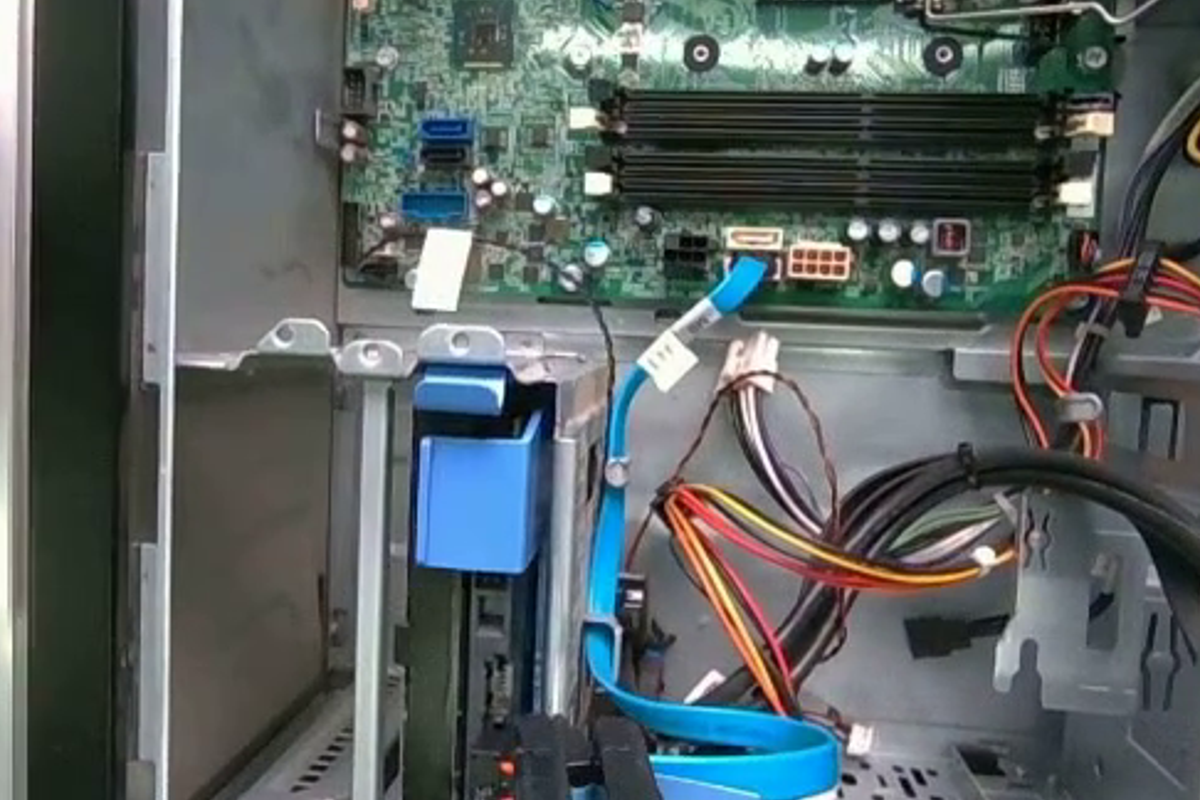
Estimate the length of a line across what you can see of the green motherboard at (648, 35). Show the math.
Real span: about 24.6 cm
Endpoints: (350, 27), (1117, 48)
Span in pixels = sqrt((1117 - 350)^2 + (48 - 27)^2) = 767 px
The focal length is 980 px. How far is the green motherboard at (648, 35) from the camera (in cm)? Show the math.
Depth = focal length * real span / span in pixels = 980 * 24.6 / 767 = 31.4 cm
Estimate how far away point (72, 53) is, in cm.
18.4
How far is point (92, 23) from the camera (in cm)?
18.3
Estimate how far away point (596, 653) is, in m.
0.256
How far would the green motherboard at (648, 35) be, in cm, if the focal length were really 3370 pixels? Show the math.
Depth = focal length * real span / span in pixels = 3370 * 24.6 / 767 = 108.1 cm
